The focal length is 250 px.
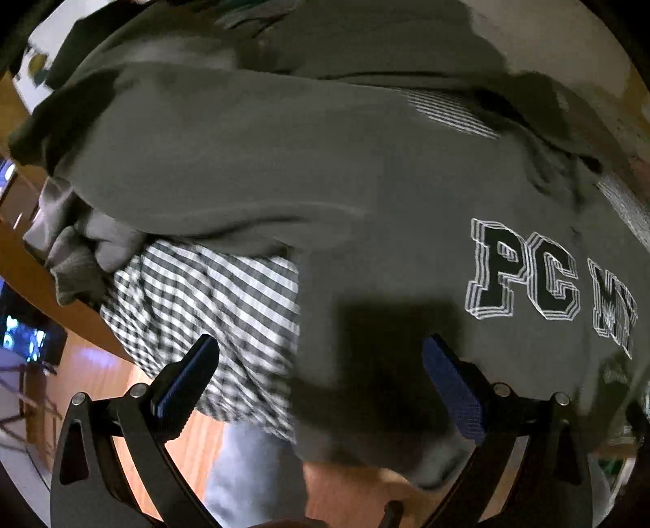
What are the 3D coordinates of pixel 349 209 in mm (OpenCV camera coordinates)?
(22, -50, 197)

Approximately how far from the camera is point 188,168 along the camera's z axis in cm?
19.1

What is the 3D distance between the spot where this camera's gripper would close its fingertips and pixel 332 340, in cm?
4.3

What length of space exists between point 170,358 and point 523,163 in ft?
1.614

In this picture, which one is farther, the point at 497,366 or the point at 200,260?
the point at 200,260

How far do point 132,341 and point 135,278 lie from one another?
0.265 ft

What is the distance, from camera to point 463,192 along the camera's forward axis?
214 mm

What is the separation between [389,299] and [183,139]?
0.778ft

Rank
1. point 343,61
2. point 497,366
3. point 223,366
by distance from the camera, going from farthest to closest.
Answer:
point 343,61 → point 223,366 → point 497,366

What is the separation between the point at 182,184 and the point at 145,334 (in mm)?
167

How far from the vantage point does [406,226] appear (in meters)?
0.197

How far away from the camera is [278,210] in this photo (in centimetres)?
19.0

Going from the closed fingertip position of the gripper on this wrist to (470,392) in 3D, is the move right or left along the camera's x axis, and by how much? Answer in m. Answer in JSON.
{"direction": "right", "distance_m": 0.053}

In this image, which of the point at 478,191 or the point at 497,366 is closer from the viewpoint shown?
the point at 497,366

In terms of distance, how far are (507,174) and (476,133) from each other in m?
0.089

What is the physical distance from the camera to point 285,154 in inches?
8.09

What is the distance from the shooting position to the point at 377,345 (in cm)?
17.0

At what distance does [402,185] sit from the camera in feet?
0.695

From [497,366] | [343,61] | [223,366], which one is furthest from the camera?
[343,61]

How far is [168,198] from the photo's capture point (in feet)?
0.623

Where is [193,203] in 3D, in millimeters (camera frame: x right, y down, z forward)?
(-112, -59, 191)

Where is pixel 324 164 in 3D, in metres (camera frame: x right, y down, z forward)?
(0.002, -0.095, 0.207)

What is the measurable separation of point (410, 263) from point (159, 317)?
24.5 centimetres

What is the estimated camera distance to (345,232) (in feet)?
0.620

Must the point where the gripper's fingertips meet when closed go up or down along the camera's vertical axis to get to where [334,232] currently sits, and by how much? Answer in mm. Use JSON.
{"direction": "up", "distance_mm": 64}

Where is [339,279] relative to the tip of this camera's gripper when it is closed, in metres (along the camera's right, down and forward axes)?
(0.012, -0.030, 0.048)
